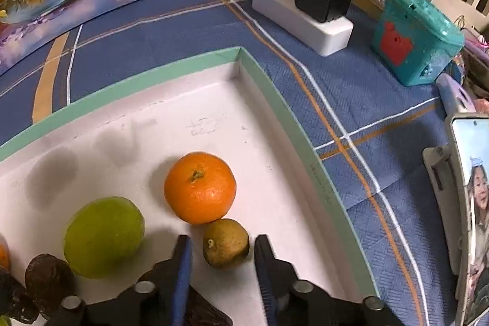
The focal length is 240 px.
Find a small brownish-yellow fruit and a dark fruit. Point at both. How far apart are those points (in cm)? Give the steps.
Small brownish-yellow fruit: at (225, 243), depth ≈ 11.0 cm
Dark fruit: at (206, 323), depth ≈ 10.2 cm
Offset across the image ≈ 4.1 cm
Depth offset = 11.0 − 10.2 = 0.8 cm
Distance = √(offset across the image² + depth offset²) = √(4.1² + 0.8²) = 4.2 cm
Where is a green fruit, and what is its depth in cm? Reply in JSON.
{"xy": [103, 236], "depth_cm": 10.6}
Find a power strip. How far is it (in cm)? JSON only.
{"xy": [300, 15], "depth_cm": 18.4}
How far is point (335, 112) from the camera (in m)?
0.166
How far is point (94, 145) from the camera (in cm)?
16.6
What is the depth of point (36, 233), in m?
0.141
